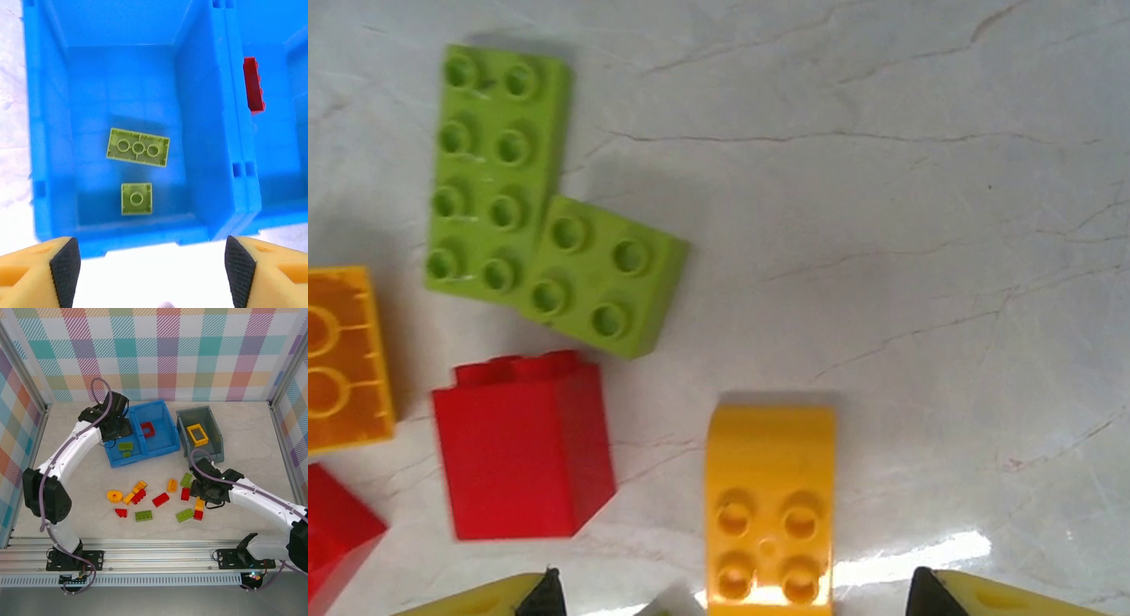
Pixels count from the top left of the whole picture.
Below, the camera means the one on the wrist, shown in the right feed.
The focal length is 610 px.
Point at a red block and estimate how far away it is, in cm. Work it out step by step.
Location: (524, 440)
Endpoints: (511, 357), (536, 537)
Size in pixels = √((536 - 511)² + (537 - 357)²) = 182 px
True size ≈ 4.4 cm
Depth = focal length · true size / size in pixels = 610 · 4.4 / 182 = 14.7 cm
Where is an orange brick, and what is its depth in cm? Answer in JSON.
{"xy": [312, 360], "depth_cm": 15.6}
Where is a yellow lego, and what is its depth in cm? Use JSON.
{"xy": [771, 521], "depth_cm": 14.7}
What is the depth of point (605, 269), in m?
0.145
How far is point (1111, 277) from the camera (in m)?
0.145
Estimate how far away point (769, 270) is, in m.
0.158
